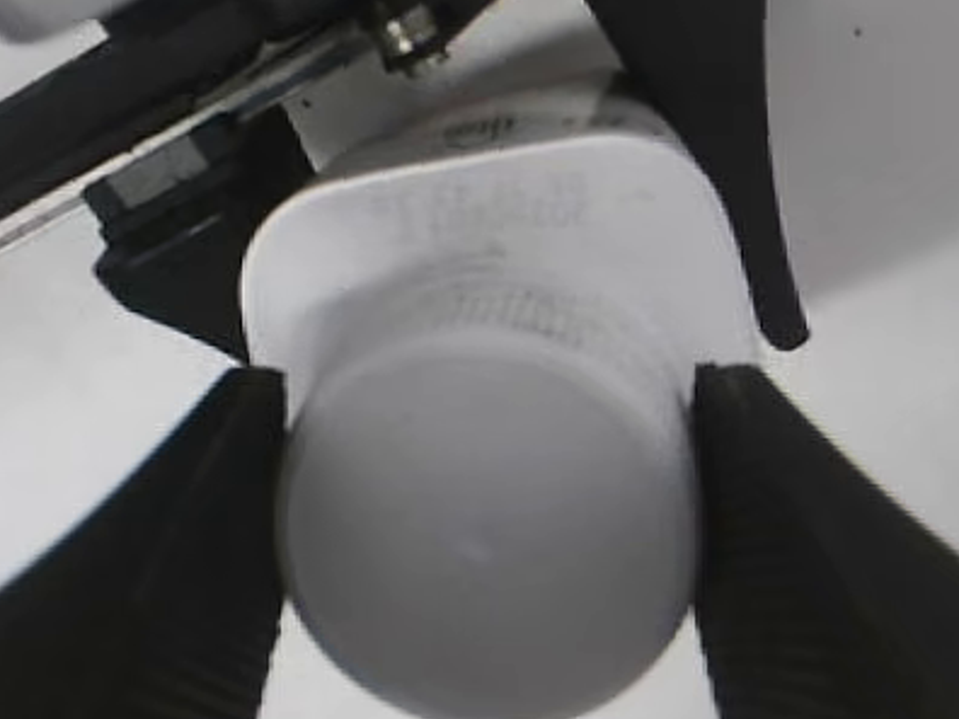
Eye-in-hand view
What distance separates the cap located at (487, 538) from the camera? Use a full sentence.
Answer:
The depth of the cap located at (487, 538) is 0.101 m.
